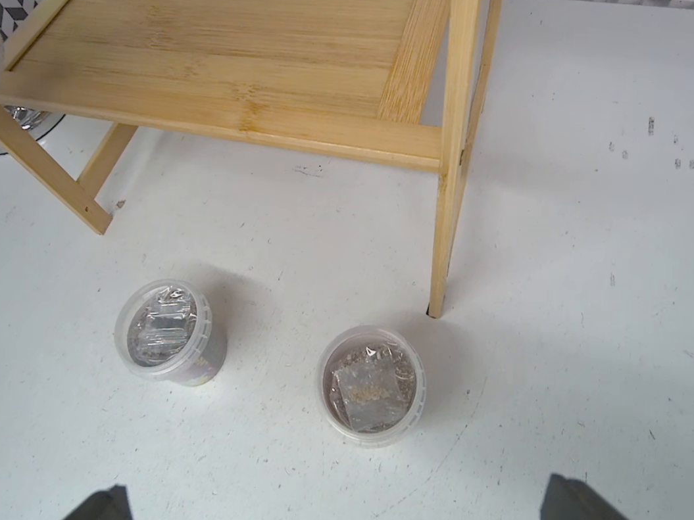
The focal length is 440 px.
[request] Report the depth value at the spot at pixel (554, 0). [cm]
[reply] 51.5 centimetres.
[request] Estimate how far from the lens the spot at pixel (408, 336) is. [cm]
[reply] 35.1 centimetres.
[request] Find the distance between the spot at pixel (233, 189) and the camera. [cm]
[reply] 43.0 centimetres.
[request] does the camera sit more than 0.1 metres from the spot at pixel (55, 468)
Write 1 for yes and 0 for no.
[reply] 1
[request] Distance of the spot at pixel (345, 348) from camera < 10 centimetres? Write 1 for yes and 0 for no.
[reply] 0
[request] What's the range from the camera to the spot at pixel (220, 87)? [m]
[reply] 0.242 metres.
